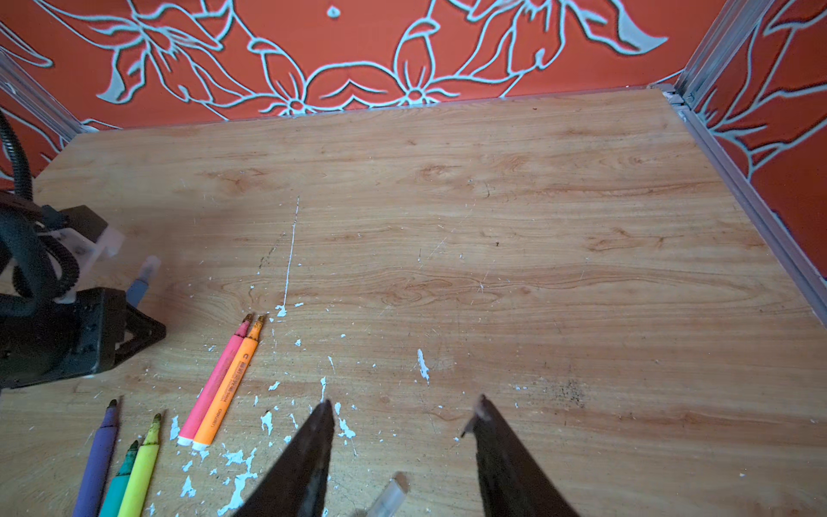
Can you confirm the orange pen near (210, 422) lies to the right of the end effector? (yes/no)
no
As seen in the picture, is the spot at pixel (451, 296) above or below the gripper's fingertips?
above
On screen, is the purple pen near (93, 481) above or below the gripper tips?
below
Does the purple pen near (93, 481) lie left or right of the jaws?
left
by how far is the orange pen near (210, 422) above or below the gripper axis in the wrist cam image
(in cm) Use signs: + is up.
-17.5
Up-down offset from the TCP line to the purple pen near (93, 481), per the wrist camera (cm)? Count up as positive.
-20.8
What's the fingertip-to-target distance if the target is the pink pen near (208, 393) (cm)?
28.9
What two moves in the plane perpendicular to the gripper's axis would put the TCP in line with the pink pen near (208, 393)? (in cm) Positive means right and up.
(-19.4, -16.4)
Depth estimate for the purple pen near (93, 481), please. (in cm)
26.4
